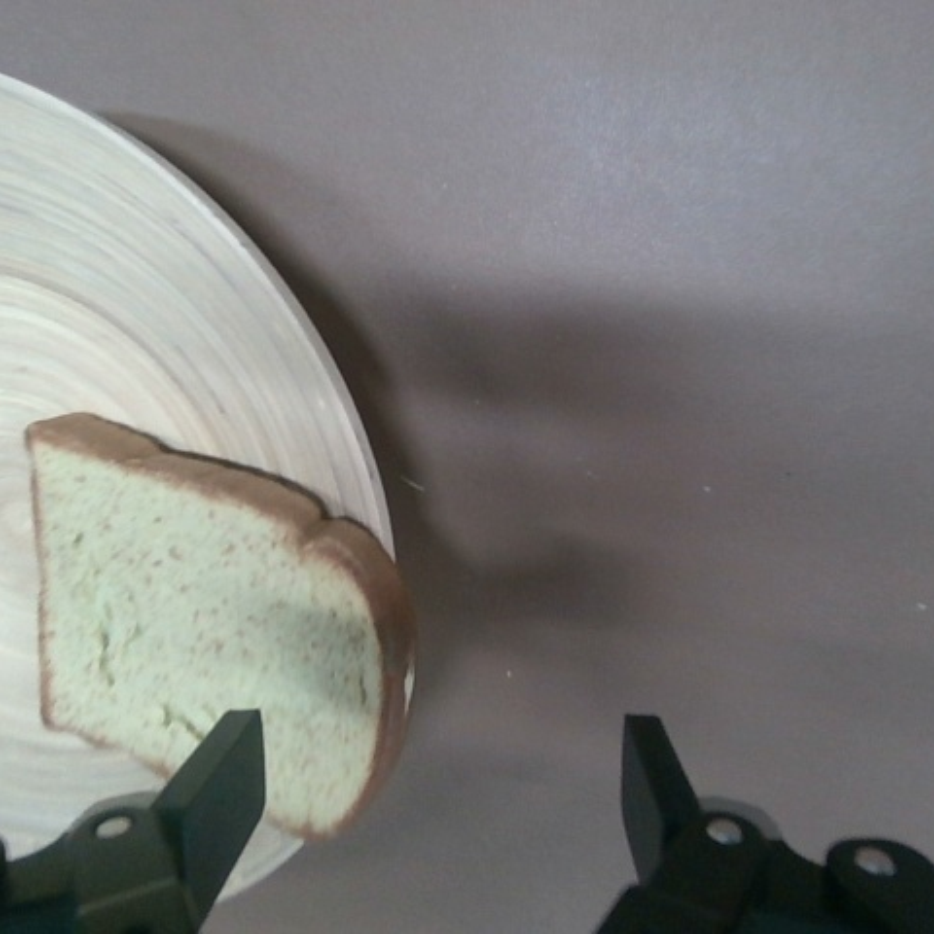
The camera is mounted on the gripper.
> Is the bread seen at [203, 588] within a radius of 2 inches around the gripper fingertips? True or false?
false
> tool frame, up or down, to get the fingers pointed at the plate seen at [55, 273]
up
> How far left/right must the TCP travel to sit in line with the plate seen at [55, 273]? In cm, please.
left: 13.1 centimetres
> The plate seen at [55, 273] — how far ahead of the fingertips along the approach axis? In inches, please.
3.6 inches
